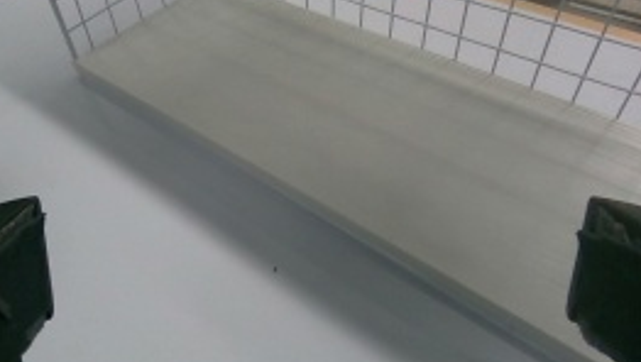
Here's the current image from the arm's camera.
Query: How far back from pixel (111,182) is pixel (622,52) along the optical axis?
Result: Roughly 7.8 cm.
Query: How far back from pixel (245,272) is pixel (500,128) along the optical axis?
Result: Roughly 4.7 cm.
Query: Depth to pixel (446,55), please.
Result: Roughly 39.4 cm.
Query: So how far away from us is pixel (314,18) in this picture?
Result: Roughly 40.9 cm.
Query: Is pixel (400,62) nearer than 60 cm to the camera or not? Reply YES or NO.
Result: YES.
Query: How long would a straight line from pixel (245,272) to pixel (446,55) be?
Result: Roughly 22.2 cm.
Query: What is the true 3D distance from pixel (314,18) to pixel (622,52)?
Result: Roughly 21.8 cm.
